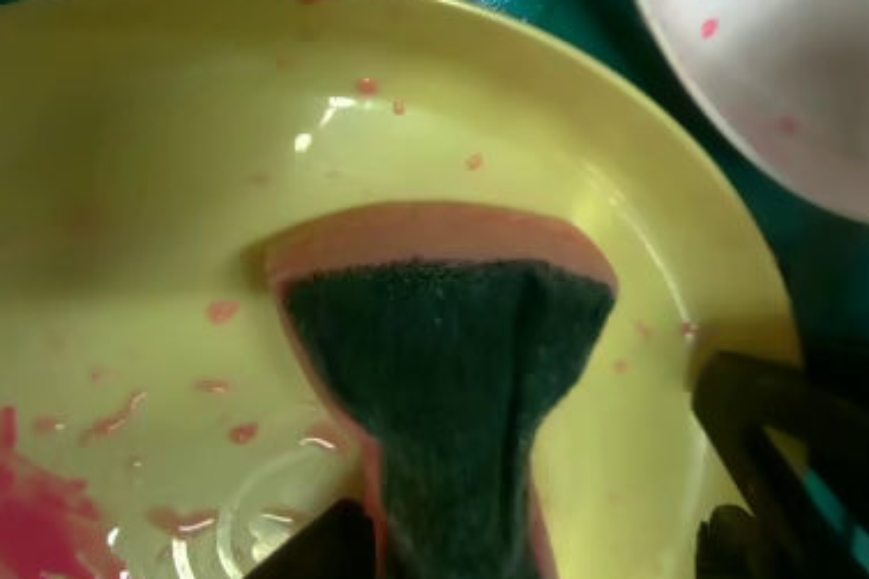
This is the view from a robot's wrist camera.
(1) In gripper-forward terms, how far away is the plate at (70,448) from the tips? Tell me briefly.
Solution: Roughly 2.3 cm ahead of the tips.
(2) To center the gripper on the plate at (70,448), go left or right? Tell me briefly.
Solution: Left, as far as I can tell.
